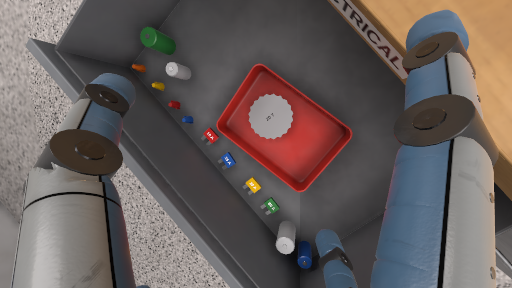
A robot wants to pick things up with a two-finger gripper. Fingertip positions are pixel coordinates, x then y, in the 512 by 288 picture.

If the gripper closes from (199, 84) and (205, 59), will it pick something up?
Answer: No

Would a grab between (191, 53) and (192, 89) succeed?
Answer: No

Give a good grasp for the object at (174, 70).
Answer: [[178, 84], [183, 59]]

